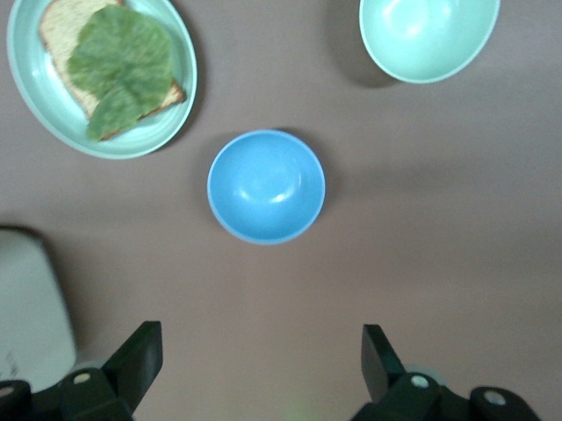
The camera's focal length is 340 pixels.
Horizontal direction the sandwich must be moved in the image to align with the gripper: right.
Which way the sandwich moves to reach the toaster, left or right in the image: left.
With the blue bowl at (265,186) as the reference, the toaster lies to the left in the picture.
the on-screen vertical direction for getting the sandwich to the toaster is down
Sliding the sandwich over to the blue bowl at (265,186) would move it in the image in this vertical direction: down.
